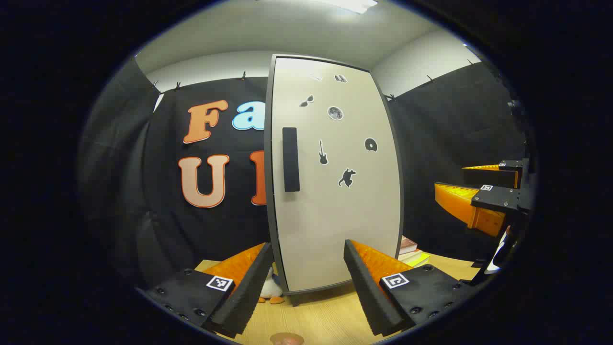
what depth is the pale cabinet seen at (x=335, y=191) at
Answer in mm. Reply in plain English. The camera sees the pale cabinet seen at (x=335, y=191) at a depth of 350 millimeters.
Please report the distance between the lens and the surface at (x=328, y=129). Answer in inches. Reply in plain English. The estimated depth of the surface at (x=328, y=129) from the camera is 14.2 inches.
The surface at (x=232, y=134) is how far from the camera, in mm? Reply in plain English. In camera coordinates, the surface at (x=232, y=134) has a depth of 754 millimeters.
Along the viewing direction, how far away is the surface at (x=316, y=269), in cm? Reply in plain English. Measured from the camera, the surface at (x=316, y=269) is 32.6 centimeters away.
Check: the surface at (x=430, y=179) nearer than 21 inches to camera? no
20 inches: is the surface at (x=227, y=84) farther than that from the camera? yes
